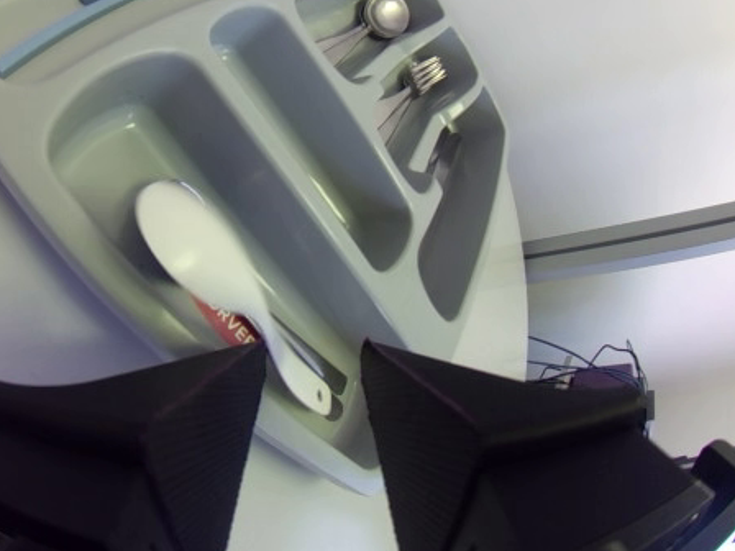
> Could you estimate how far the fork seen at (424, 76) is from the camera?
About 11.9 inches.
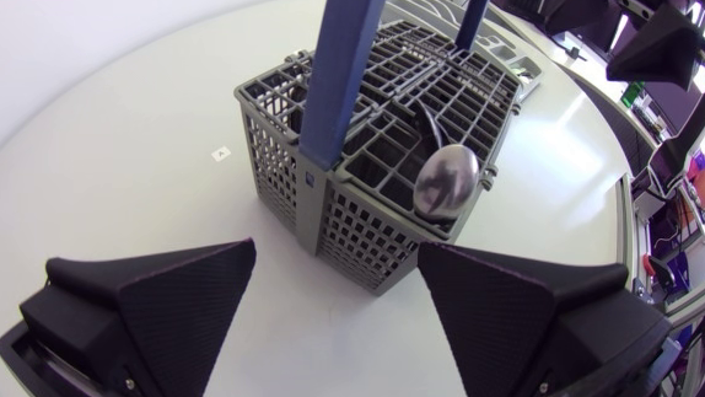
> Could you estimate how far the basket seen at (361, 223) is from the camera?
About 5.6 inches.
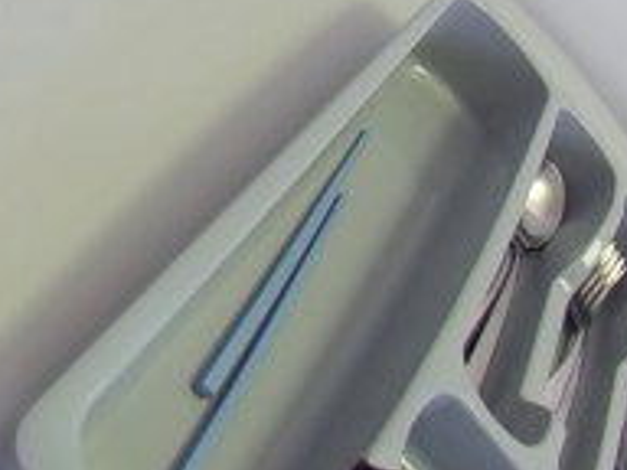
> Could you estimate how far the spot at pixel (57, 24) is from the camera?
About 11.1 inches.
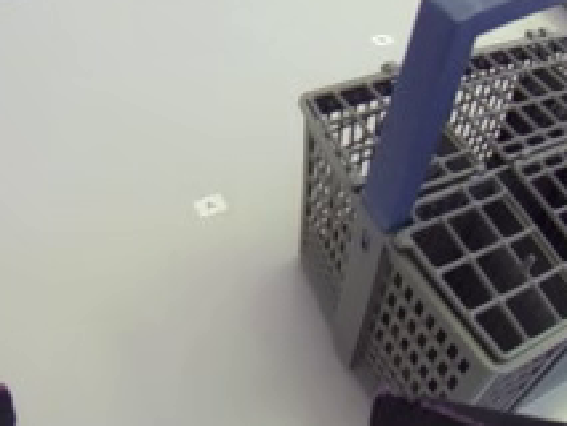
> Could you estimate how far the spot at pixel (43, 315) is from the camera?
About 12.7 inches.
